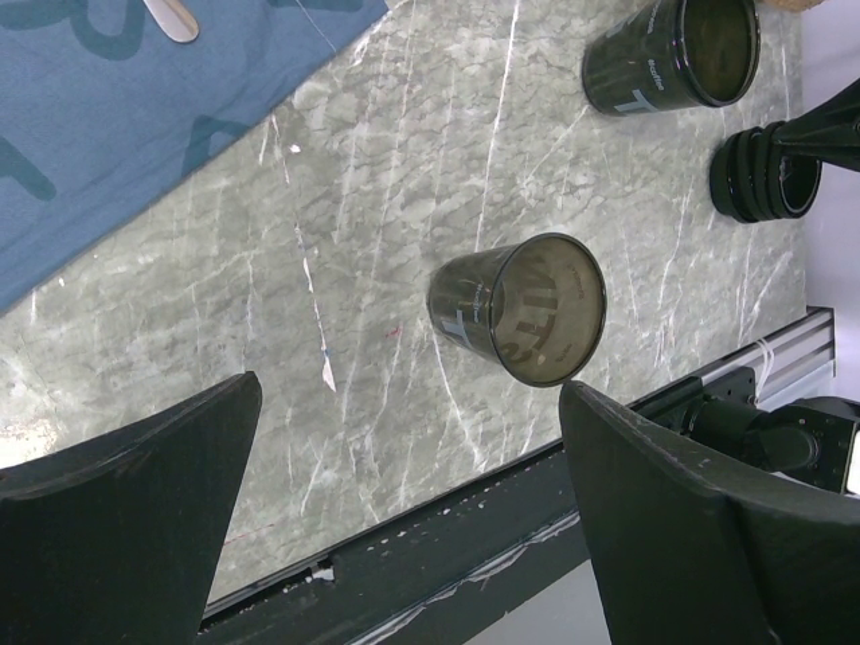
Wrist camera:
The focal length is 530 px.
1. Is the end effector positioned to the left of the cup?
Yes.
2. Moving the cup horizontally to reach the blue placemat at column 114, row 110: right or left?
left
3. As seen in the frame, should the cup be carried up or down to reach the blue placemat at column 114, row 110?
up
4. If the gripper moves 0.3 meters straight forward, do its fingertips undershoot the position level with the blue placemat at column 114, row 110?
No.
